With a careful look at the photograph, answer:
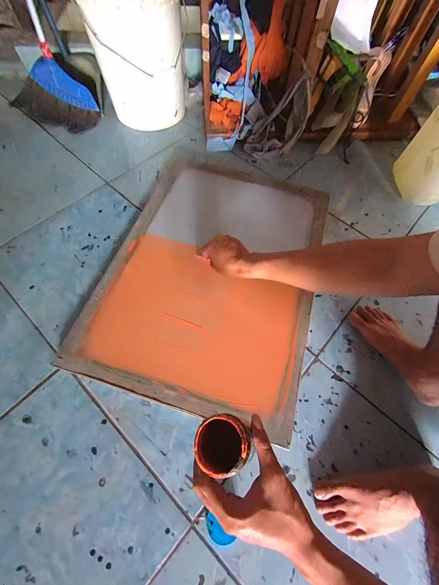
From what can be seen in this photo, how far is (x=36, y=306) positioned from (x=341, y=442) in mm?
753

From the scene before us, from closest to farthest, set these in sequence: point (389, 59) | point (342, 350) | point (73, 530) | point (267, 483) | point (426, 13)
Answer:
point (267, 483)
point (73, 530)
point (342, 350)
point (426, 13)
point (389, 59)

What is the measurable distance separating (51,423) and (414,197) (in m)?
1.125

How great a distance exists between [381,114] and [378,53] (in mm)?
204

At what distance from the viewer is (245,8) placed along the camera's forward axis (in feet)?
2.287

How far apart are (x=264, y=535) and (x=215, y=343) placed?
1.093 ft

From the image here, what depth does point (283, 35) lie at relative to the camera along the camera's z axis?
72.6cm

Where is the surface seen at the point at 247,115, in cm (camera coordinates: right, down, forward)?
(9.8, -62.3, 84.4)

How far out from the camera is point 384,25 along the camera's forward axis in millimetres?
843

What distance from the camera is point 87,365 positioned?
508mm

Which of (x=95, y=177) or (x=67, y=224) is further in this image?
(x=95, y=177)

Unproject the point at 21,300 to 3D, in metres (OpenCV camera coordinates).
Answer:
(-0.488, 0.020, 0.592)

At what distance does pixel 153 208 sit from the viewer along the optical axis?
0.694 m

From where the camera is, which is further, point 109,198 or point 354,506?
point 109,198

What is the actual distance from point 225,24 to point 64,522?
51.69 inches

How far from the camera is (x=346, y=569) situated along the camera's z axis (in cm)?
24.8

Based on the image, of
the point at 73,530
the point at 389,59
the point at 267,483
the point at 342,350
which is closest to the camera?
the point at 267,483

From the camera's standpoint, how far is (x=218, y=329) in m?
0.563

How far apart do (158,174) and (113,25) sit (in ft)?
1.174

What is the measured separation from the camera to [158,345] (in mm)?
536

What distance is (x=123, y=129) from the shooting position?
35.00 inches

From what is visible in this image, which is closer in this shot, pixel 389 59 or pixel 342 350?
pixel 342 350

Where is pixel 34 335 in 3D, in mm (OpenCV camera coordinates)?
(-427, 98, 554)
